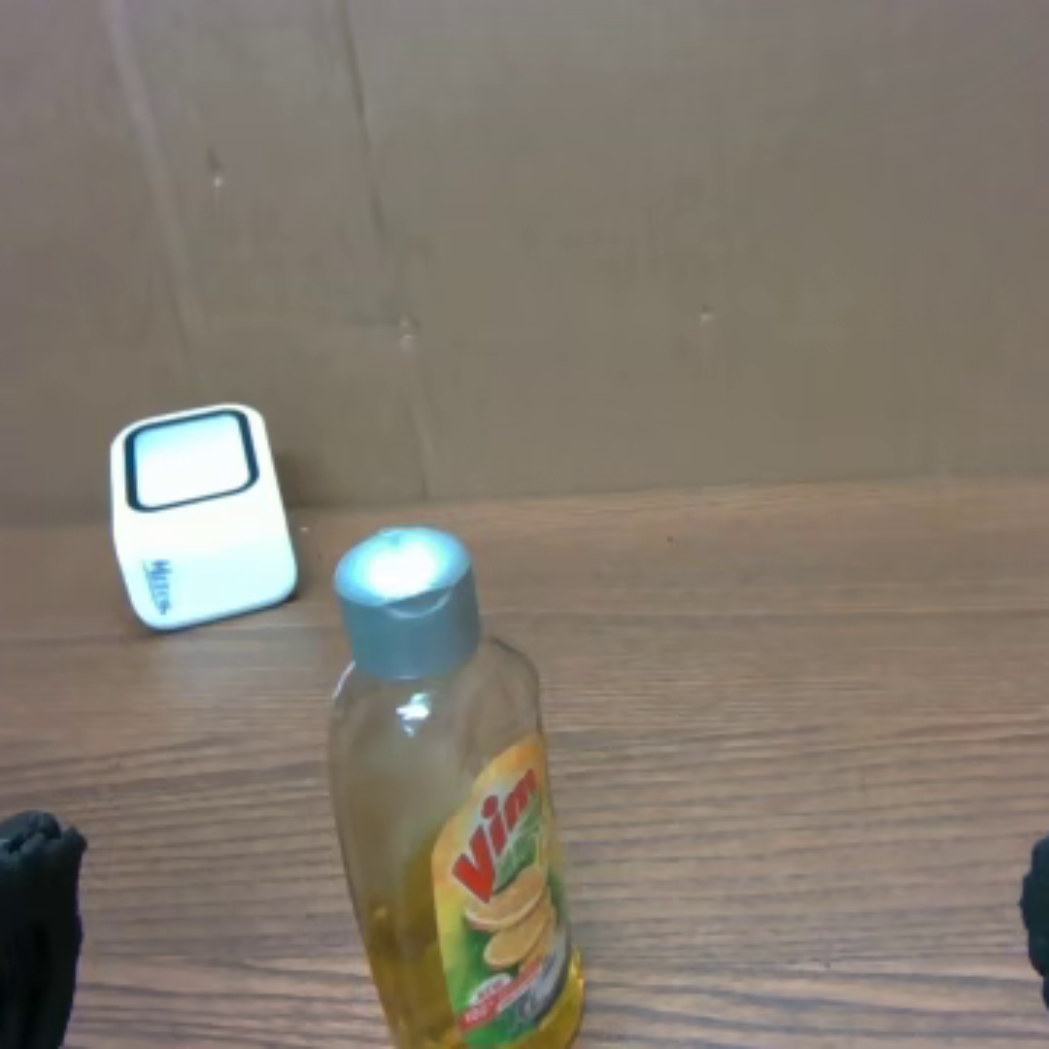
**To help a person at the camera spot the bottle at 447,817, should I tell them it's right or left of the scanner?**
right

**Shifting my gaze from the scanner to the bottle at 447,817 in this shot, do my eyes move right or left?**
right

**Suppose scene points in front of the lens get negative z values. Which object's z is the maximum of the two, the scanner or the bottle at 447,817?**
the bottle

